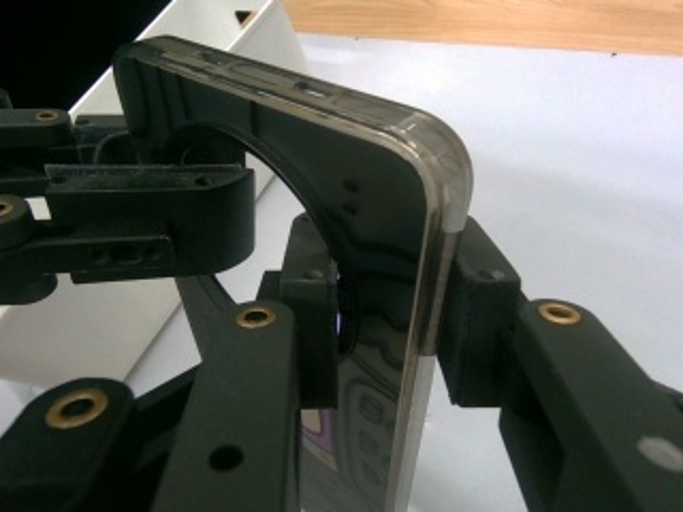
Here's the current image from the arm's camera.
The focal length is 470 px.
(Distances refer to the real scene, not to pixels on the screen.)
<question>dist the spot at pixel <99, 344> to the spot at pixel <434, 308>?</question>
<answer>Straight line: 238 millimetres.</answer>
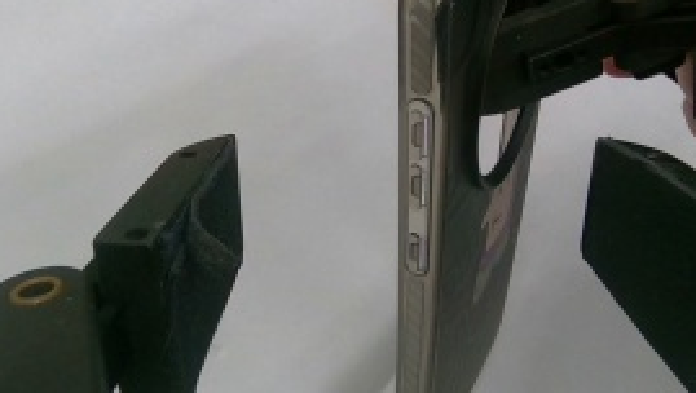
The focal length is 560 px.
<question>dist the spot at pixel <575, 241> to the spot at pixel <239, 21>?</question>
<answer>Straight line: 241 millimetres.</answer>
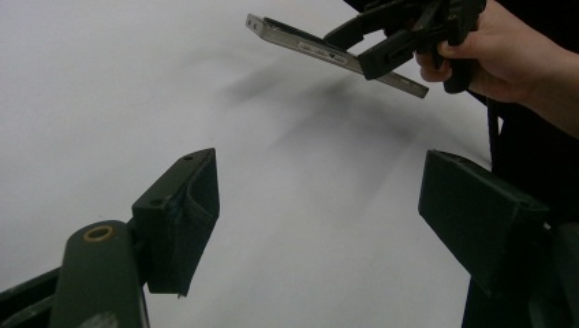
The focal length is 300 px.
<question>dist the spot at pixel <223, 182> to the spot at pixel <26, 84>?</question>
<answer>Straight line: 158 millimetres.</answer>
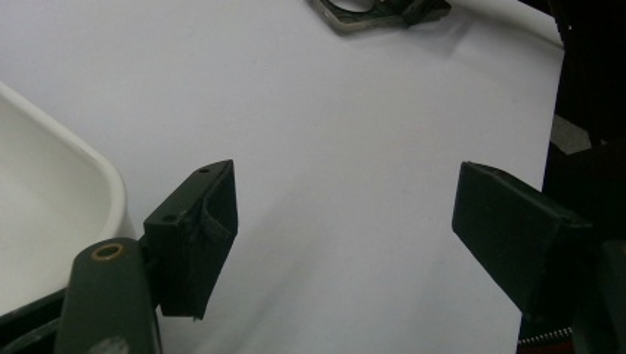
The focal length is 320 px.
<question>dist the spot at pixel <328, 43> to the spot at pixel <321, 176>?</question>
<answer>Straight line: 158 millimetres.</answer>
